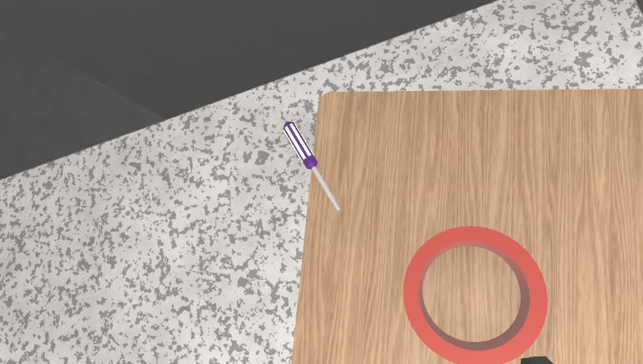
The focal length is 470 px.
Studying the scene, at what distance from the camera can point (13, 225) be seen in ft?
1.711

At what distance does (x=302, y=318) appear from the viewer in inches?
16.30

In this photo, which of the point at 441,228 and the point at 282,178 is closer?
the point at 441,228

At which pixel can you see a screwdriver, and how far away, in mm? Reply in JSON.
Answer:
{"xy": [306, 156], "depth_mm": 430}

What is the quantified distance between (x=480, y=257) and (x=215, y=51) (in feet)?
2.159

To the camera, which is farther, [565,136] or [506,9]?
[506,9]

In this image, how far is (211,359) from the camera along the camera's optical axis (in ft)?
1.409

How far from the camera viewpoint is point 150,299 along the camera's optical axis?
0.458 metres

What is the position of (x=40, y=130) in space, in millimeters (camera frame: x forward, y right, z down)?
(1408, -840, -153)

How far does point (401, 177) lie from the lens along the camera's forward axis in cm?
41.5

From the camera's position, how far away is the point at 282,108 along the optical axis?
0.461 meters

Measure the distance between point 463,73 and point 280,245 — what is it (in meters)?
0.226

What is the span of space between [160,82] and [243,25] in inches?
8.88

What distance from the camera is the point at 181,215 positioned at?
467mm

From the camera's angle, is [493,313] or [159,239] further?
[159,239]

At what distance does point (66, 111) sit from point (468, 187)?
1349 mm

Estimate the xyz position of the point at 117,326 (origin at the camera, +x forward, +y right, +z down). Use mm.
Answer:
(462, -201, 142)

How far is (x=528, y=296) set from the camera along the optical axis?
0.334 m
